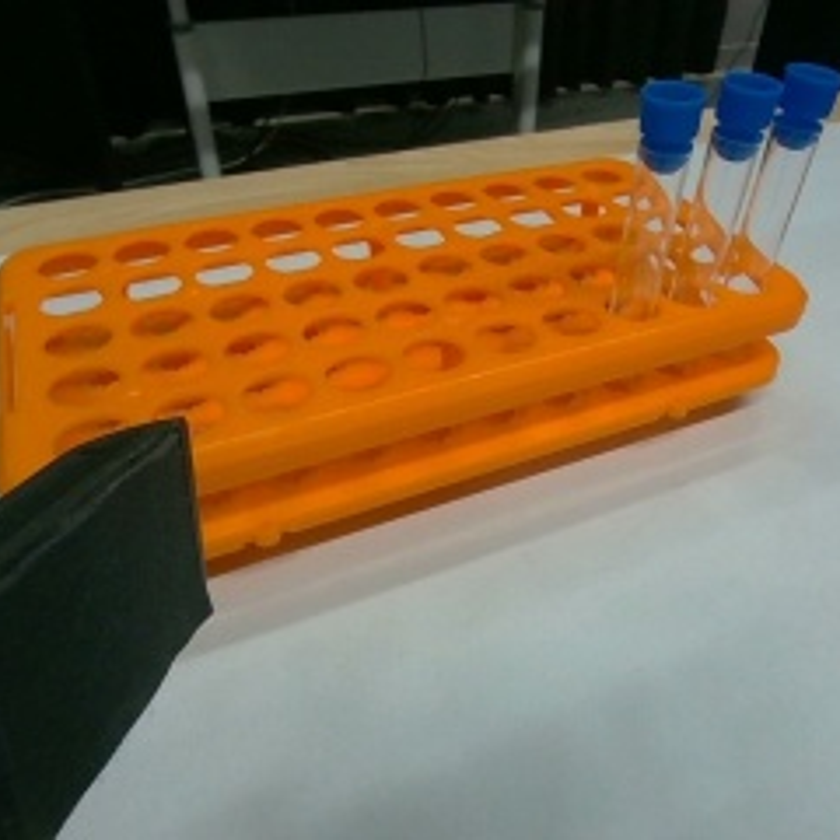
Query: To place the bright blue cap near (x=673, y=99) at the orange rack near (x=379, y=341), which direction across the image would it travel, left or right?
Result: left
Query: As seen in the frame, should the bright blue cap near (x=673, y=99) be carried up or down to reach the orange rack near (x=379, y=341)?
Result: down
